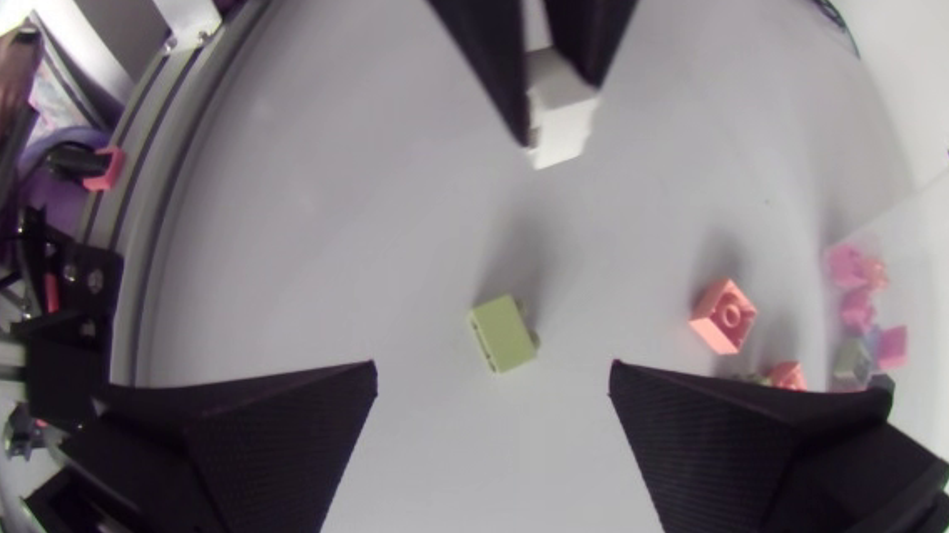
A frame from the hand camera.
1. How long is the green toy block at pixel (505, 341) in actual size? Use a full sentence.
The estimate for the length of the green toy block at pixel (505, 341) is 0.031 meters.
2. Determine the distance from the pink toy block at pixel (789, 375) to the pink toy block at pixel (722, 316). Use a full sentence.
A straight line from the pink toy block at pixel (789, 375) to the pink toy block at pixel (722, 316) would be 0.072 meters long.
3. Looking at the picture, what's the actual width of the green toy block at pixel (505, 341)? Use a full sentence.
The green toy block at pixel (505, 341) has a width of 0.021 meters.
